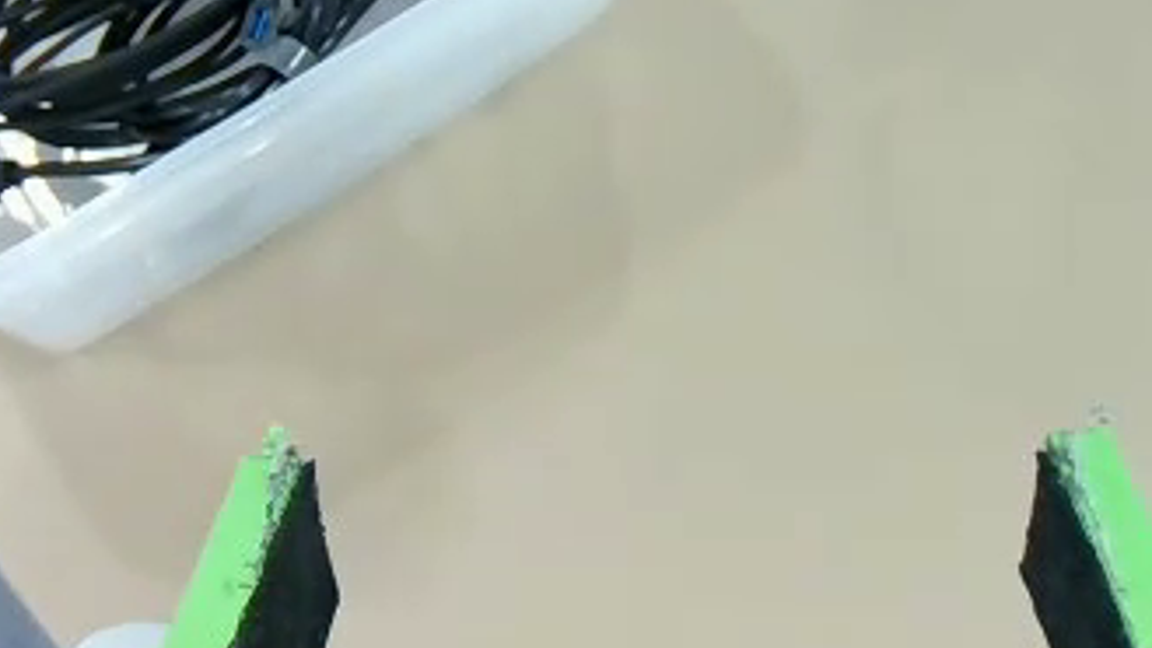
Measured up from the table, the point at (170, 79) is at 71 millimeters.
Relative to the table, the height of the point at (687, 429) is 0 millimeters.
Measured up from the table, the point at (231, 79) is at 61 millimeters.
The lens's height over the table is 471 millimeters.
